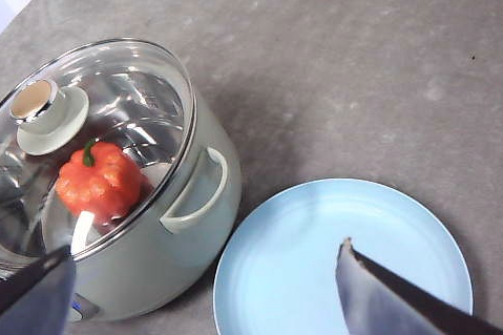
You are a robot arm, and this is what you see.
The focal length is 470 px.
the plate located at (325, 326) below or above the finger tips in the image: below
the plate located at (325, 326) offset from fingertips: right: 9.6 cm, down: 18.8 cm, forward: 19.6 cm
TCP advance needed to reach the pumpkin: 28.1 cm
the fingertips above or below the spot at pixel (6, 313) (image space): above
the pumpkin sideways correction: left: 9.5 cm
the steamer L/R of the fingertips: left
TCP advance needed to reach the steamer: 21.1 cm
